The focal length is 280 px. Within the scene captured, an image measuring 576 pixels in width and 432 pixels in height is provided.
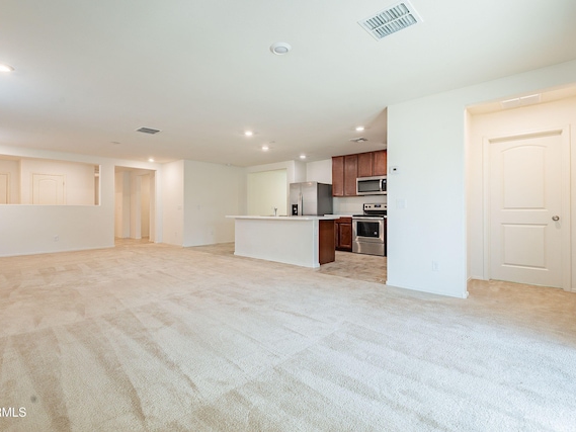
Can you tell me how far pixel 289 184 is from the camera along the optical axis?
8476 millimetres

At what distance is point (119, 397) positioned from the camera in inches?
60.3

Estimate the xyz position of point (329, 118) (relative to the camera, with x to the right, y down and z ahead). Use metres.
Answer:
(0.66, -1.58, 4.55)

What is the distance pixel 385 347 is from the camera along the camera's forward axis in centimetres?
218

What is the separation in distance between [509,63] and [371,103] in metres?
1.49

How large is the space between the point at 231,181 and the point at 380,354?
8.03 meters

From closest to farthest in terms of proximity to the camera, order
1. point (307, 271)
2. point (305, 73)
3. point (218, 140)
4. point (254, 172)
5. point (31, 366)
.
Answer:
point (31, 366), point (305, 73), point (307, 271), point (218, 140), point (254, 172)

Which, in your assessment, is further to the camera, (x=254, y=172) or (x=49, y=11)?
(x=254, y=172)

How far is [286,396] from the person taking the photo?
62.4 inches

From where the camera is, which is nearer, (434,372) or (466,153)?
(434,372)

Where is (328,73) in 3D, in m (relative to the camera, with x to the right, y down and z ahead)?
(0.43, -1.53, 2.99)

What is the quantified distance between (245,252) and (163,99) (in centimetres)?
384

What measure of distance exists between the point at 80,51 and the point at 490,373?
4.13 m

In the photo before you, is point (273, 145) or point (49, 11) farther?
point (273, 145)

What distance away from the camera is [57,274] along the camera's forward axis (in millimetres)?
4362

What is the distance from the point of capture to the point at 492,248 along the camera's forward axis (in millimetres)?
4437

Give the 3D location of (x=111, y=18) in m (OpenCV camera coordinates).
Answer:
(-1.33, -1.48, 2.03)

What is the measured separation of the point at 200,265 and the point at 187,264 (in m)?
0.29

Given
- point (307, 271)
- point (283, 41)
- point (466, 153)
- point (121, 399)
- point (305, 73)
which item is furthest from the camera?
point (307, 271)

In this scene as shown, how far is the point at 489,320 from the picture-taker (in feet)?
9.14

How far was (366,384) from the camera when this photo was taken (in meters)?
1.71

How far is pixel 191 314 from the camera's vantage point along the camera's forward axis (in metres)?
2.78

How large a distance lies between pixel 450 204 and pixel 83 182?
9.70 m
